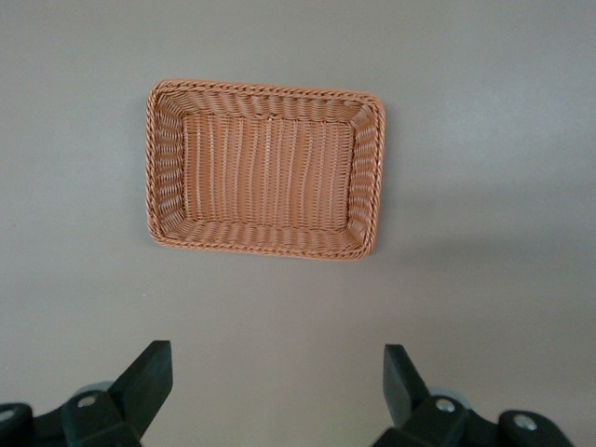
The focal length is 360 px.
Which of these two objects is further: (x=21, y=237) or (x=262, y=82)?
(x=21, y=237)

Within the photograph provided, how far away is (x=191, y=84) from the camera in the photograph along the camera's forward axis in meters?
0.51

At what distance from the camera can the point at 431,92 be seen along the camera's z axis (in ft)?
1.85

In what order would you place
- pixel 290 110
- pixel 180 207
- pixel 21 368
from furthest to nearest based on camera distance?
pixel 21 368 → pixel 180 207 → pixel 290 110

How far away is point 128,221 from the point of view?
604mm

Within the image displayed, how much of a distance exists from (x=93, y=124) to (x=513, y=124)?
0.68m

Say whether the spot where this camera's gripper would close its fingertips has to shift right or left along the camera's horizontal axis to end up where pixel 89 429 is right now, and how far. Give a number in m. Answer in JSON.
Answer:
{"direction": "left", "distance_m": 0.042}

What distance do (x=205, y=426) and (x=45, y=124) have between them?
0.59m

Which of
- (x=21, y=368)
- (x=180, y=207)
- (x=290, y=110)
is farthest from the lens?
(x=21, y=368)

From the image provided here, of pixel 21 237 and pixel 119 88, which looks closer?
pixel 119 88

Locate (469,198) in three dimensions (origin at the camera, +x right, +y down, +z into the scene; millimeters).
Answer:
(277, -47, 590)

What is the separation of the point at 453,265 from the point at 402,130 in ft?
0.79

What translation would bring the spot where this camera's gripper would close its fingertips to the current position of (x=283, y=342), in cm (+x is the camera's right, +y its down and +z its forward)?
(-2.0, 13.9, 46.9)

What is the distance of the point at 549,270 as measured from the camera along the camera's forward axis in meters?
0.61

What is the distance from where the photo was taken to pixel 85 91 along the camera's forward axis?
1.878 ft

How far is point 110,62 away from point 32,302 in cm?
43.2

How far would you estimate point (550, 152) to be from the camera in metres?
0.58

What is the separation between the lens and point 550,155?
57.7 centimetres

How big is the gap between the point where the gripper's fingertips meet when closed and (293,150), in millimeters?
454

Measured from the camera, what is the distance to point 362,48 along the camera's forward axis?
0.56m

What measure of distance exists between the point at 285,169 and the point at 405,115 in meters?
0.21

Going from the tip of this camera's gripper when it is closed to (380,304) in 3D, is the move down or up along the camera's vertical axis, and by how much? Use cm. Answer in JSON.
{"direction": "down", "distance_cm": 7.1}

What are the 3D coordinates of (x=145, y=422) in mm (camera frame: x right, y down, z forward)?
(-56, 70, 128)

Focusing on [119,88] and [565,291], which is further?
[565,291]

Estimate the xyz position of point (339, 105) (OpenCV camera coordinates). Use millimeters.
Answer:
(57, -179, 529)

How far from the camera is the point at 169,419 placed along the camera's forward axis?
26.00 inches

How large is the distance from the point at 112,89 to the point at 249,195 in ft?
0.90
